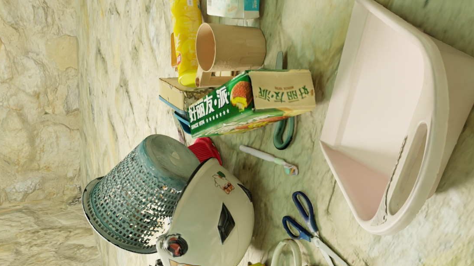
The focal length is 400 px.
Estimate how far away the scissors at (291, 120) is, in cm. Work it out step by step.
Edge pixels: (283, 52), (279, 150)
Real size across the view ~ 17.6 cm
Apparent size = sqrt((283 - 279)**2 + (150 - 52)**2) = 98 px
Depth = focal length * real size / apparent size = 400 * 17.6 / 98 = 71.8 cm
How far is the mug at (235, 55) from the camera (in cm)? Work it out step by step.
Edge pixels: (196, 53), (266, 53)
Real size across the view ~ 12.9 cm
Apparent size = 266 - 196 = 70 px
Depth = focal length * real size / apparent size = 400 * 12.9 / 70 = 73.7 cm
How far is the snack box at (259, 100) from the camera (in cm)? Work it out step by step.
Edge pixels: (188, 119), (313, 82)
Real size across the view ~ 21.5 cm
Apparent size = sqrt((313 - 188)**2 + (119 - 82)**2) = 130 px
Depth = focal length * real size / apparent size = 400 * 21.5 / 130 = 66.2 cm
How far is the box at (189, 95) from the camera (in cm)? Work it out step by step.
Edge pixels: (159, 78), (210, 92)
Real size across the view ~ 12.7 cm
Apparent size = sqrt((210 - 159)**2 + (92 - 78)**2) = 53 px
Depth = focal length * real size / apparent size = 400 * 12.7 / 53 = 95.8 cm
